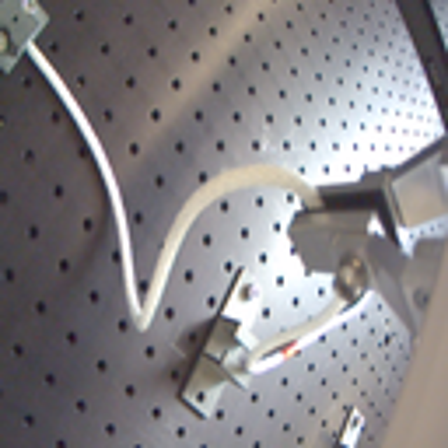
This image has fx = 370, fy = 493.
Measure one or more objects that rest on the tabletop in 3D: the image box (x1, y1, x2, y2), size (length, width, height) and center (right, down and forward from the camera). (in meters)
1. metal bracket: [182, 270, 262, 416]; [0.087, 0.033, 0.029]; [0.007, 0.070, 0.267] m

